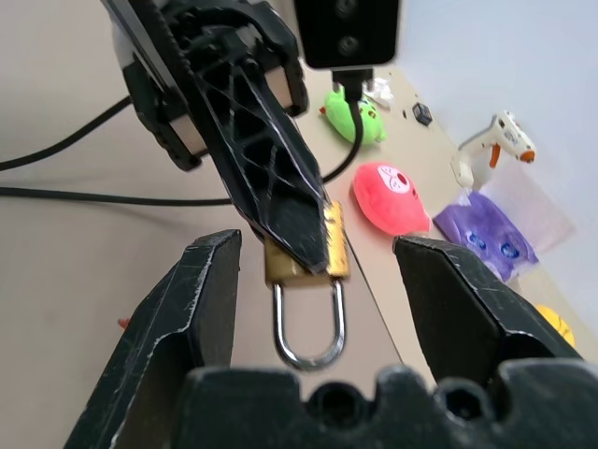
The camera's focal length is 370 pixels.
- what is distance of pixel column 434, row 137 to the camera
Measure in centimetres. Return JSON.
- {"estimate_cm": 70.0}
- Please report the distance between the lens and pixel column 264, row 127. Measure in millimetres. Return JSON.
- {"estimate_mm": 114}
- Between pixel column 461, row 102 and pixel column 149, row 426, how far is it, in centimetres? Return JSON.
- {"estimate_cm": 78.9}
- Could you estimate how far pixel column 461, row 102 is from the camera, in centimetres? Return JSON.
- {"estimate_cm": 71.7}
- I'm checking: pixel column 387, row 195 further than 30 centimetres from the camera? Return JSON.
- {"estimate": true}
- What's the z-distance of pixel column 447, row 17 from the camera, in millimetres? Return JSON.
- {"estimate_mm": 753}
